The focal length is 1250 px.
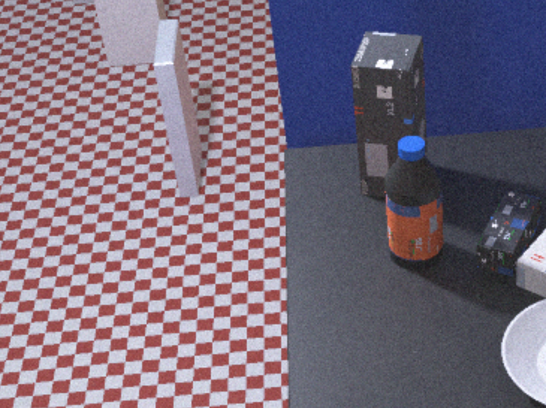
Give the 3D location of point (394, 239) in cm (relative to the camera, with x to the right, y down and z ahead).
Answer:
(14.1, 4.2, 144.9)

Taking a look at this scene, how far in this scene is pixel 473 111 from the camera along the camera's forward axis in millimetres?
1902

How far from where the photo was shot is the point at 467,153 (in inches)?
64.02

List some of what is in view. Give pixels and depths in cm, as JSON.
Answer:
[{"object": "bottle", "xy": [415, 208], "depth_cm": 140.2}, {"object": "box", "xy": [509, 232], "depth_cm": 143.8}]

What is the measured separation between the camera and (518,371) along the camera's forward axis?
1.295m

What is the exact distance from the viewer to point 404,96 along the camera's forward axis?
1.465m

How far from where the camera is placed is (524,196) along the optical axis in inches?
58.50

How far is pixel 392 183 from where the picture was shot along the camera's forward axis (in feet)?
4.599

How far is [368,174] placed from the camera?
1556mm

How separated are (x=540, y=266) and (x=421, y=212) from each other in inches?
5.84

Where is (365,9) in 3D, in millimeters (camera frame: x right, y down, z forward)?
(133, -280, 1791)

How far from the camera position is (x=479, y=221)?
1516 mm
